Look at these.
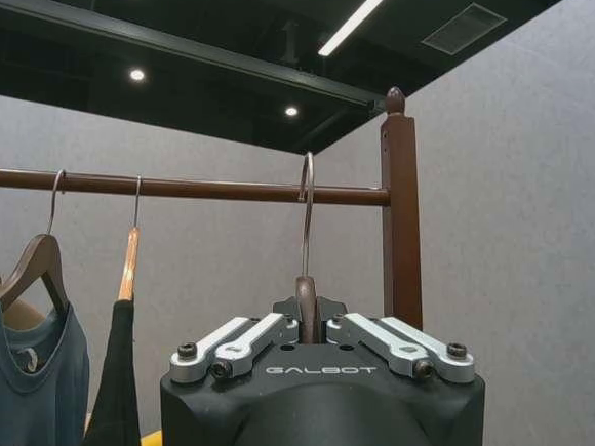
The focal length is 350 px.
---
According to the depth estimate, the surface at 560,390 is 72.4 cm from the camera.
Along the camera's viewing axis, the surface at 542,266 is 78.6 cm out.
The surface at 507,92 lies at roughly 88.9 cm from the camera.
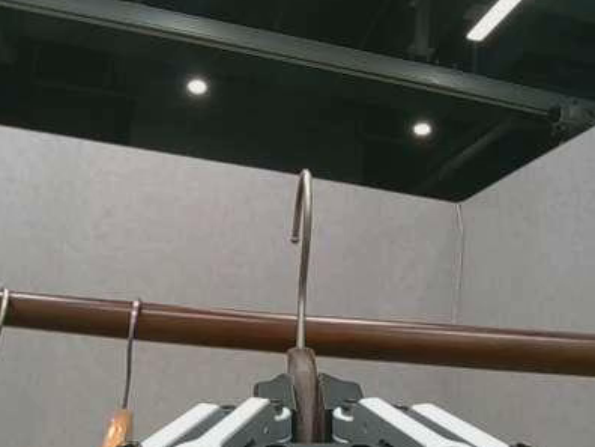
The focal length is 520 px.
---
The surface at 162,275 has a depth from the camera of 180.2 cm.
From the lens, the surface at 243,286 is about 179.0 cm away.
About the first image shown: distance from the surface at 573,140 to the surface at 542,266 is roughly 28.5 cm
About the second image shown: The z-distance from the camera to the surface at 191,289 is 179.5 cm.
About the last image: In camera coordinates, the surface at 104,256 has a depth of 179.4 cm.
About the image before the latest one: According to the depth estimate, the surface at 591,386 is 70.7 cm from the camera.
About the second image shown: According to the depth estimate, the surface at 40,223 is 177.4 cm from the camera.
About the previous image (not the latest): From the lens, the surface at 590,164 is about 76.0 cm away.
